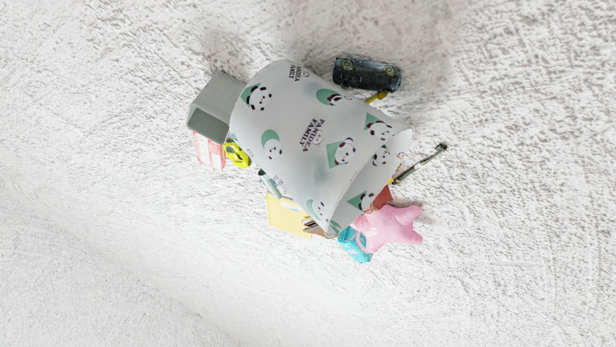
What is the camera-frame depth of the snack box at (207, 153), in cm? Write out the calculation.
Opposite edges: (193, 131), (222, 170)
Actual size across the line of sight ≈ 12.6 cm
Size in pixels = √((222 - 193)² + (170 - 131)²) = 49 px
Focal length ≈ 440 px
Distance = focal length × actual size / size in pixels = 440 × 12.6 / 49 = 113.1 cm
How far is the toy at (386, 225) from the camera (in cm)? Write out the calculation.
Opposite edges: (350, 225), (422, 211)
Actual size across the line of sight ≈ 18.0 cm
Size in pixels = √((422 - 350)² + (225 - 211)²) = 73 px
Distance = focal length × actual size / size in pixels = 440 × 18.0 / 73 = 108.5 cm
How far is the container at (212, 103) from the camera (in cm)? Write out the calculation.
Opposite edges: (225, 73), (203, 136)
Actual size across the line of sight ≈ 13.9 cm
Size in pixels = √((225 - 203)² + (136 - 73)²) = 67 px
Distance = focal length × actual size / size in pixels = 440 × 13.9 / 67 = 91.3 cm
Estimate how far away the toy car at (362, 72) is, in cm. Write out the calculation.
Opposite edges: (332, 70), (401, 79)
Actual size across the line of sight ≈ 11.9 cm
Size in pixels = √((401 - 332)² + (79 - 70)²) = 70 px
Distance = focal length × actual size / size in pixels = 440 × 11.9 / 70 = 74.8 cm
